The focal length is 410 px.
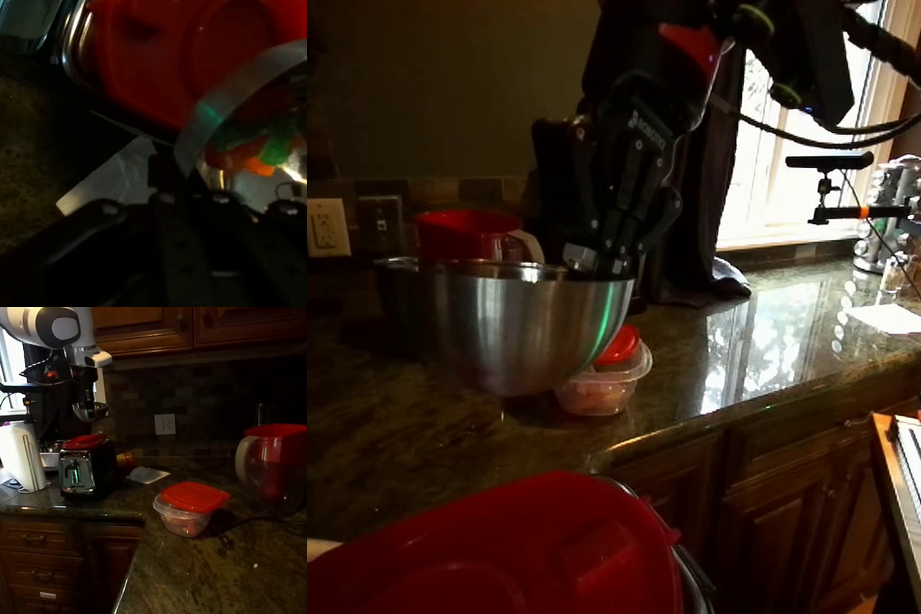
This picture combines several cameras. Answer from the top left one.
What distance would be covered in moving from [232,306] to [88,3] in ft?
0.655

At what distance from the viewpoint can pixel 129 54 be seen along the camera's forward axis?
0.855ft

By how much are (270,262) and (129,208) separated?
0.049 metres

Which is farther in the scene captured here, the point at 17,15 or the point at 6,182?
the point at 6,182

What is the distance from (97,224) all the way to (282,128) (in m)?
0.116

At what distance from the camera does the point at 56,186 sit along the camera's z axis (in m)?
0.497

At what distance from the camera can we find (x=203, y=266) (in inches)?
3.66

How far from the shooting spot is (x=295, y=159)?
203mm

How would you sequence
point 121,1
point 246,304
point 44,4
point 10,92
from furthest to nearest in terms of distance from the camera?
point 10,92 > point 44,4 > point 121,1 > point 246,304

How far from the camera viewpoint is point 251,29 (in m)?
0.317

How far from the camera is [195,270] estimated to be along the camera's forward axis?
91 millimetres

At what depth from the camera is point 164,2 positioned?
259 millimetres

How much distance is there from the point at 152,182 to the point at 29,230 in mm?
391

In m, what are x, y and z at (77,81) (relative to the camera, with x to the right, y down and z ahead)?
(-0.050, -0.048, 0.261)

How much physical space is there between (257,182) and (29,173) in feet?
1.092

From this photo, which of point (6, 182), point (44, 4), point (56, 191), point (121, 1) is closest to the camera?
point (121, 1)

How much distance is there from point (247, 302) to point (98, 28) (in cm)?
19.3

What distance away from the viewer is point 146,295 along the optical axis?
0.091 meters

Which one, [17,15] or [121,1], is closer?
[121,1]

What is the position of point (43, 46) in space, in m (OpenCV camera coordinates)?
(-0.072, -0.070, 0.258)

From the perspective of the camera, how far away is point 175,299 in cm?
7.9

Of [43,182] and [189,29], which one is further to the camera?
[43,182]

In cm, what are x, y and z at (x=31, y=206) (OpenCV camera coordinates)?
(-15.1, 6.6, 48.8)
